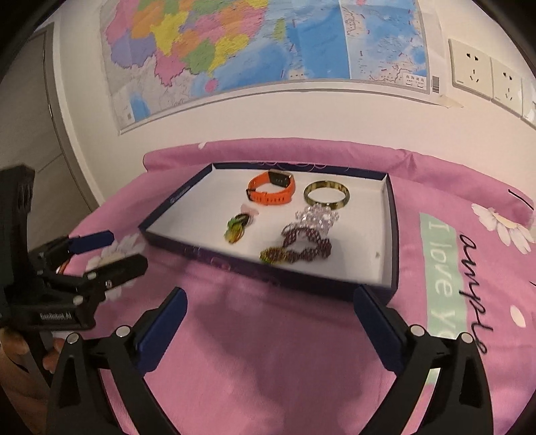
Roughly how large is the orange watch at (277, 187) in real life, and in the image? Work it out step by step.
True span ≈ 6.9 cm
Edge pixels: (247, 187), (295, 187)
Span in pixels = 295 - 247 = 48 px
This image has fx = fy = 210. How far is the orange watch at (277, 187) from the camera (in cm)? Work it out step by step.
Depth = focal length * true span / span in pixels = 210 * 6.9 / 48 = 30.2 cm
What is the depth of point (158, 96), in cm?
40.0
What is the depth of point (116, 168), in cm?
73.4
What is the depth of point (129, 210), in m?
0.342
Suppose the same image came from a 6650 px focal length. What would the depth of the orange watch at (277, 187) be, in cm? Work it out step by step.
Depth = focal length * true span / span in pixels = 6650 * 6.9 / 48 = 955.9 cm
